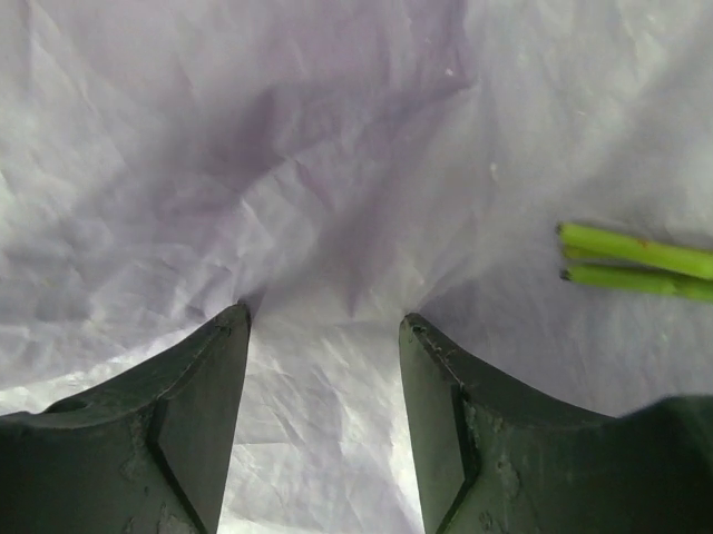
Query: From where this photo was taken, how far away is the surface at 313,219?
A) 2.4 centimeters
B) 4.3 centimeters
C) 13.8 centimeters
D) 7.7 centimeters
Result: C)
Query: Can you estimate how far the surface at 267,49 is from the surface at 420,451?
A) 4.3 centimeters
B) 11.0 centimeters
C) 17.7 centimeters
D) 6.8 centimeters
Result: B)
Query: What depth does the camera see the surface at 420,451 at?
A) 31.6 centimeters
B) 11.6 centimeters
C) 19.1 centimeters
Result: B)
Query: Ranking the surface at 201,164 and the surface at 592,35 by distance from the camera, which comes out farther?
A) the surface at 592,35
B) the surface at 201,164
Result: B)
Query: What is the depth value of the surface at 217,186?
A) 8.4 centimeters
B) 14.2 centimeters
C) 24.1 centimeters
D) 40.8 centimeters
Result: B)
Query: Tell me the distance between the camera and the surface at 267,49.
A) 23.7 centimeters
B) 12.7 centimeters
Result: B)
